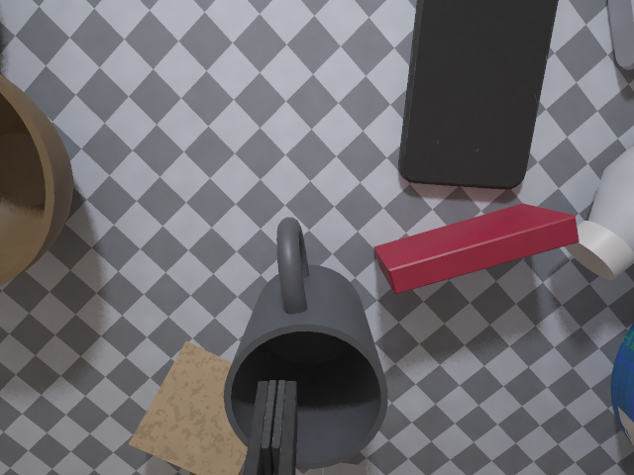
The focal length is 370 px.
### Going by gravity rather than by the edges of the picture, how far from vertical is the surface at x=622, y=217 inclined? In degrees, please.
34

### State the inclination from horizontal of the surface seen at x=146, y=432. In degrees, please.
27

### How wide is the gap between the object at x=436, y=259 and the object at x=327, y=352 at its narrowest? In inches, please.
0.8

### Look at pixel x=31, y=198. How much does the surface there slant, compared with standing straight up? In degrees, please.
90

